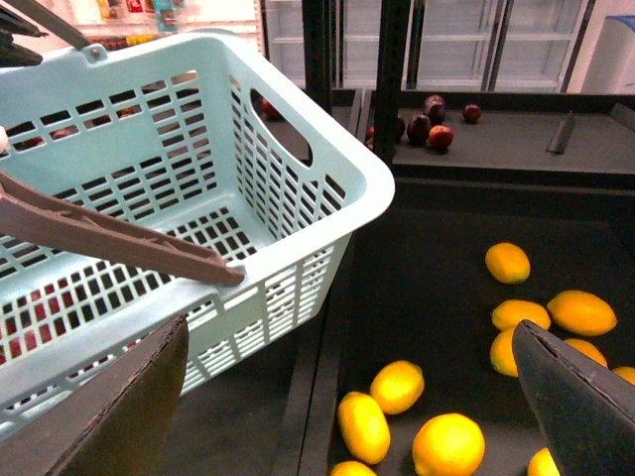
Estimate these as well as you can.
Input: Can you tell how far the ribbed brown plastic swing handle located at (38,218) is from the camera?
Output: ~0.136 meters
Input: Determine whether the smooth yellow oval lemon located at (398,384) is wider than 0.03 meters.
Output: yes
Input: How far off is the basket from whoever took this picture?
Output: ~0.444 meters
Input: Give the depth of the smooth yellow oval lemon located at (398,384) relative to the camera.
Output: ~0.498 meters
